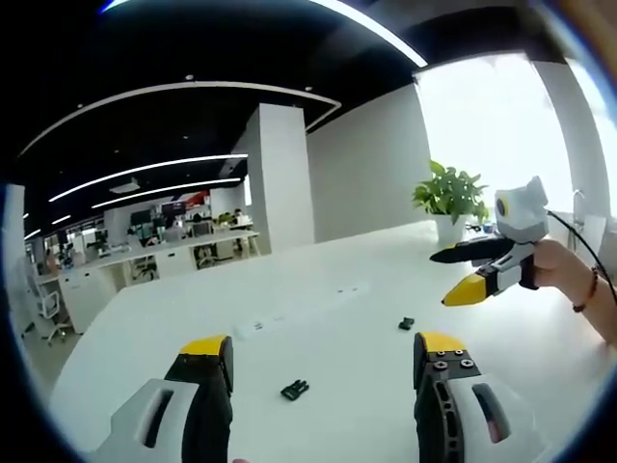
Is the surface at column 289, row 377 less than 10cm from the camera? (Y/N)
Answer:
N.
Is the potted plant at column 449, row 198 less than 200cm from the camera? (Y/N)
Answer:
Y.
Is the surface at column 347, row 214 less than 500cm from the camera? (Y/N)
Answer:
Y.
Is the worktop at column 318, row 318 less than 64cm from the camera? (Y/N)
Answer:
Y.
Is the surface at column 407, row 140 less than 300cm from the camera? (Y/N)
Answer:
Y.
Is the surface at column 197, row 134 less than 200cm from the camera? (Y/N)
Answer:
N.
